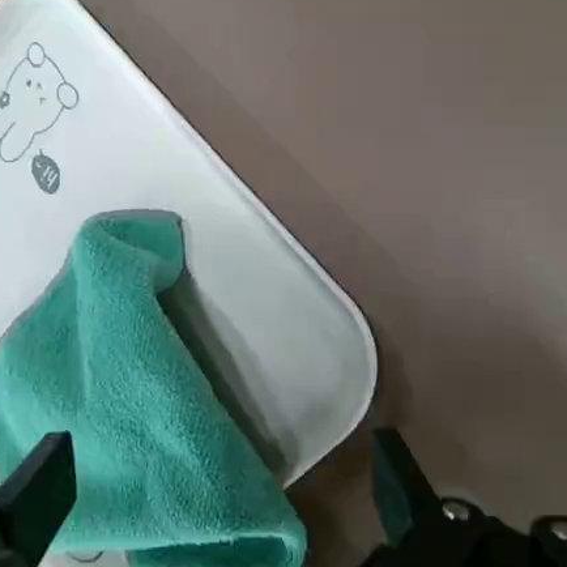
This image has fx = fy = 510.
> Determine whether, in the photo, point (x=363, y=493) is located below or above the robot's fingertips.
Below
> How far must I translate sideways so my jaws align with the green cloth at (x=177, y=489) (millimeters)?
Left by 18 millimeters
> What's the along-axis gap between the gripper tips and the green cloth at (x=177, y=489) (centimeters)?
Approximately 1.1 centimeters
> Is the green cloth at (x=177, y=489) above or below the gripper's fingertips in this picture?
Below
